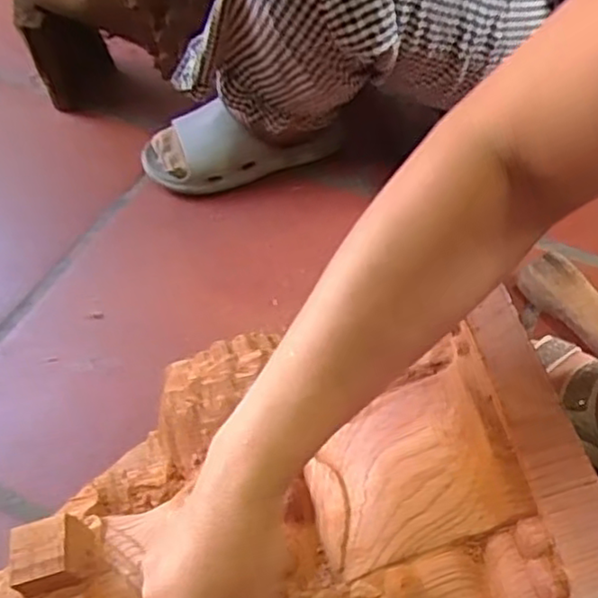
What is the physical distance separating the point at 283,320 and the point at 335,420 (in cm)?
40.2

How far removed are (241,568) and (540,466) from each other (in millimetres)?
172

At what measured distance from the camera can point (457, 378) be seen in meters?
0.404

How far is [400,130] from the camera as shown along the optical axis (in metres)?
0.852

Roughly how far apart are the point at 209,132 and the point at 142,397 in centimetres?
34.2

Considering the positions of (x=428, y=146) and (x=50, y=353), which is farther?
(x=50, y=353)

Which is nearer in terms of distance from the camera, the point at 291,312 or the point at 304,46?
the point at 304,46

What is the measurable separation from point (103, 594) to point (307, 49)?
0.420 m

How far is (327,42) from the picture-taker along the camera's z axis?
0.525m

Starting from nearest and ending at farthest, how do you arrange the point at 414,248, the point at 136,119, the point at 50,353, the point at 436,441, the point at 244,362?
the point at 414,248
the point at 436,441
the point at 244,362
the point at 50,353
the point at 136,119

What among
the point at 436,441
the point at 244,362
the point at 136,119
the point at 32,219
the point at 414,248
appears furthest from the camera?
the point at 136,119

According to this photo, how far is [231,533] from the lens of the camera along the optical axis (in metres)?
0.310

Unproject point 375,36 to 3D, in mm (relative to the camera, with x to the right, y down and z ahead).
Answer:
(60, -185, 515)

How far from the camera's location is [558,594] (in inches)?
11.98

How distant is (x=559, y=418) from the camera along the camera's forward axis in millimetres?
360

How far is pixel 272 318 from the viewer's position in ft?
2.376

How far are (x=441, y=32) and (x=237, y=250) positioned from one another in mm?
342

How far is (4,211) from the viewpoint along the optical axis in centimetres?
88.3

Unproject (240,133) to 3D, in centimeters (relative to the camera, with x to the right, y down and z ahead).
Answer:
(-6.3, -18.8, 84.4)

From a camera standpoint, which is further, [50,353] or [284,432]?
[50,353]

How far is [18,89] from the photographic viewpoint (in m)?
1.010

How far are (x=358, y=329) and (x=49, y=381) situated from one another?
49.0 centimetres

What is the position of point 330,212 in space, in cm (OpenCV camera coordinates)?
(4.2, -9.7, 81.2)
